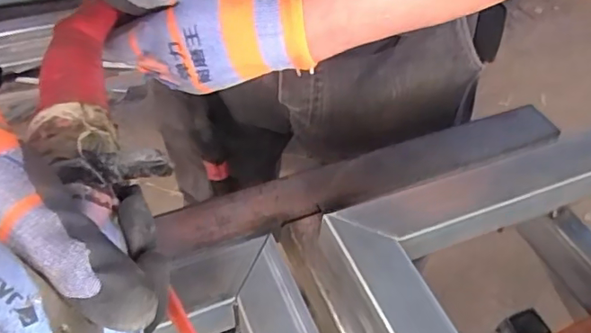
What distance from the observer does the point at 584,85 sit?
189.4cm

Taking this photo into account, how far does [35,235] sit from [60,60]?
17.3cm

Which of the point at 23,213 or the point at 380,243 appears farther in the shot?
the point at 380,243

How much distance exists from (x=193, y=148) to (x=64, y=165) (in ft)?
1.195

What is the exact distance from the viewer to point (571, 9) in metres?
2.192

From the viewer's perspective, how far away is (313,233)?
442mm

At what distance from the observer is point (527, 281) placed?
1334 mm

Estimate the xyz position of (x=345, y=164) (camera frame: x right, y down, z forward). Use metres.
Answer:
(0.048, -0.002, 0.515)

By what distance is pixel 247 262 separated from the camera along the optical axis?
362 millimetres

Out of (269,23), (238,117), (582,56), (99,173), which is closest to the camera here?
(99,173)

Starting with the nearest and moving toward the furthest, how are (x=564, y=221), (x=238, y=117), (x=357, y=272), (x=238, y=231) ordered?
(x=357, y=272), (x=238, y=231), (x=564, y=221), (x=238, y=117)

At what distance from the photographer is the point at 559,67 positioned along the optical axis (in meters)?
1.955

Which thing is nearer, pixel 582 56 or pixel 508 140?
pixel 508 140

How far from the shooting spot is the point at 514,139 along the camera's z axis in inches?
21.57

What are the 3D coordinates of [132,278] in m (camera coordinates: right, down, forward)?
(-0.058, 0.040, 0.191)

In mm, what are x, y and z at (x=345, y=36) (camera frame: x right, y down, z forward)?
(38, -100, 411)

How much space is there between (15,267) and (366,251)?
24.1cm

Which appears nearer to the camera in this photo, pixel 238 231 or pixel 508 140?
pixel 238 231

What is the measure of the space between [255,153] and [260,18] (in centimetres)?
31.8

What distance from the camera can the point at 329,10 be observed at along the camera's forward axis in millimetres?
399

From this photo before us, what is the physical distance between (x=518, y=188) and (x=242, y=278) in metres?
0.229

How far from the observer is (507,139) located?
1.801 feet

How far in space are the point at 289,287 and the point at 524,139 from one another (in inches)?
13.00
